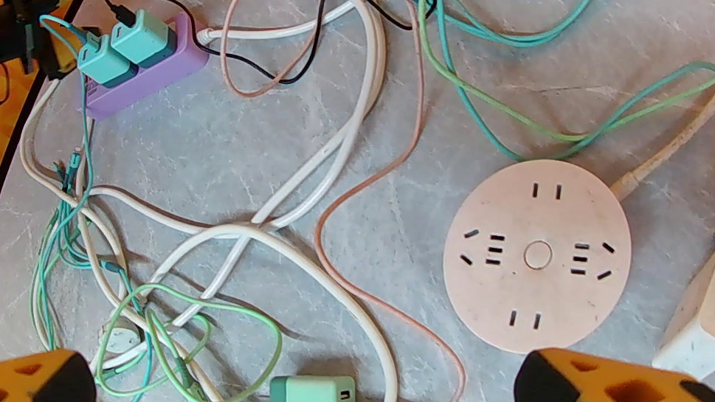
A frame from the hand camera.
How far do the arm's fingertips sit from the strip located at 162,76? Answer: Approx. 38.7cm.
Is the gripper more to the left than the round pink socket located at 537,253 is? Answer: Yes.
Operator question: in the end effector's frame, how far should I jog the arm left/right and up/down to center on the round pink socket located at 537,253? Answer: Right 11.8cm / down 6.9cm.
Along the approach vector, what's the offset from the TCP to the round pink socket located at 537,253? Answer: Approx. 10.6cm.
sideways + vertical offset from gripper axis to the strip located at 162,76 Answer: Left 12.2cm / down 7.8cm.
